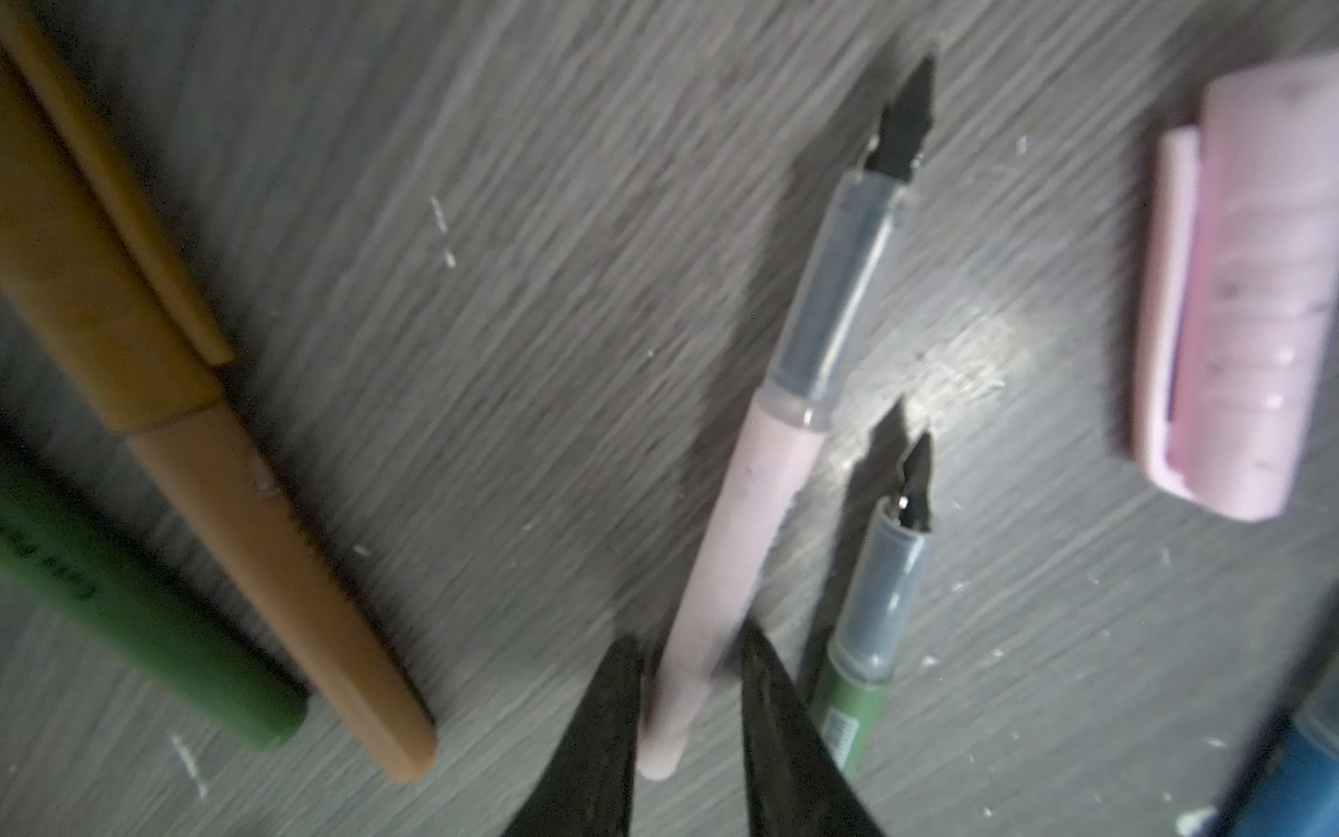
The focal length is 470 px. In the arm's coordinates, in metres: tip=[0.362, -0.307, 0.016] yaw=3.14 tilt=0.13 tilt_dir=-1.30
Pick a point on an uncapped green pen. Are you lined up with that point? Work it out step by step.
Uncapped green pen: at (862, 653)
Going straight down, the gripper lands at: (682, 670)
Gap right in the image: about 0.032 m
Gap up in the image: about 0.012 m
Image right, in the arm's axes = (cos(yaw), sin(yaw)) = (cos(3.14), sin(3.14)) = (-1.000, 0.002)
Image up, in the arm's axes = (-sin(yaw), cos(yaw)) = (-0.002, -1.000)
Move = gap right * image right + gap up * image up = 0.032 * (-1.000, 0.002) + 0.012 * (-0.002, -1.000) = (-0.032, -0.012) m
Goal = tip + move = (0.362, -0.307) + (-0.032, -0.012) = (0.330, -0.319) m
Length of the move = sqrt((-0.032)^2 + (-0.012)^2) = 0.034 m
Lined up (within 0.02 m)? 0.034 >= 0.02, so no
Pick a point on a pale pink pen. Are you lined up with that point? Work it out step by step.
Pale pink pen: at (754, 492)
Going straight down, the gripper lands at: (682, 670)
Gap right in the image: about 0.012 m
Gap up in the image: about 0.043 m
Image right, in the arm's axes = (cos(yaw), sin(yaw)) = (cos(3.14), sin(3.14)) = (-1.000, 0.002)
Image up, in the arm's axes = (-sin(yaw), cos(yaw)) = (-0.002, -1.000)
Move = gap right * image right + gap up * image up = 0.012 * (-1.000, 0.002) + 0.043 * (-0.002, -1.000) = (-0.012, -0.043) m
Goal = tip + move = (0.362, -0.307) + (-0.012, -0.043) = (0.350, -0.350) m
Length of the move = sqrt((-0.012)^2 + (-0.043)^2) = 0.045 m
Lined up (within 0.02 m)? 0.045 >= 0.02, so no
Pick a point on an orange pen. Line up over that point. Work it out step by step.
Orange pen: at (217, 471)
Going straight down, the gripper lands at: (682, 670)
Gap right in the image: about -0.071 m
Gap up in the image: about 0.046 m
Image right, in the arm's axes = (cos(yaw), sin(yaw)) = (cos(3.14), sin(3.14)) = (-1.000, 0.002)
Image up, in the arm's axes = (-sin(yaw), cos(yaw)) = (-0.002, -1.000)
Move = gap right * image right + gap up * image up = -0.071 * (-1.000, 0.002) + 0.046 * (-0.002, -1.000) = (0.071, -0.046) m
Goal = tip + move = (0.362, -0.307) + (0.071, -0.046) = (0.433, -0.353) m
Length of the move = sqrt(0.071^2 + (-0.046)^2) = 0.085 m
Lined up to begin with (within 0.02 m)? 0.085 >= 0.02, so no
